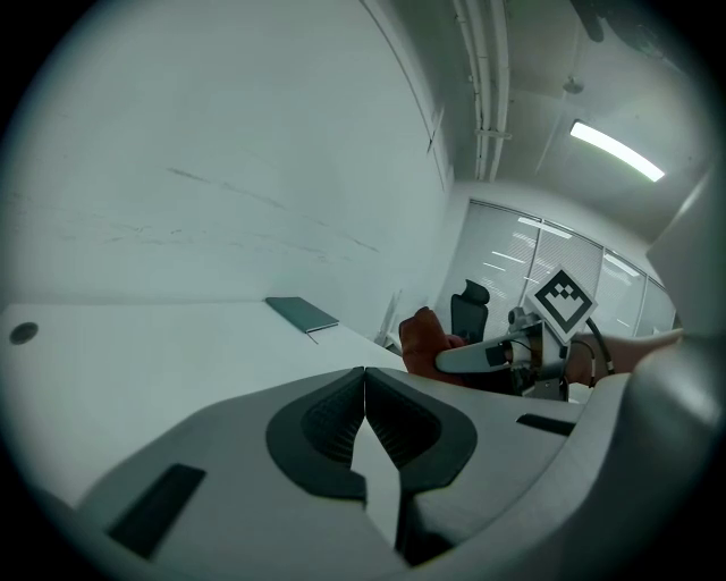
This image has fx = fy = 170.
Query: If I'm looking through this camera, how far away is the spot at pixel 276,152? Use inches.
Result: about 15.6 in
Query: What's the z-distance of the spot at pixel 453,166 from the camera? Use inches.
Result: about 86.1 in
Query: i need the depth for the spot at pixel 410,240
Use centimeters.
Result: about 152.1 cm
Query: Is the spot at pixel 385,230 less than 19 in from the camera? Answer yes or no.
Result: no
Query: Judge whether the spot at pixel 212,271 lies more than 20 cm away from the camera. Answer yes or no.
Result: yes
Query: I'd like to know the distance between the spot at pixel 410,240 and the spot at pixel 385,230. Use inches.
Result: about 20.6 in
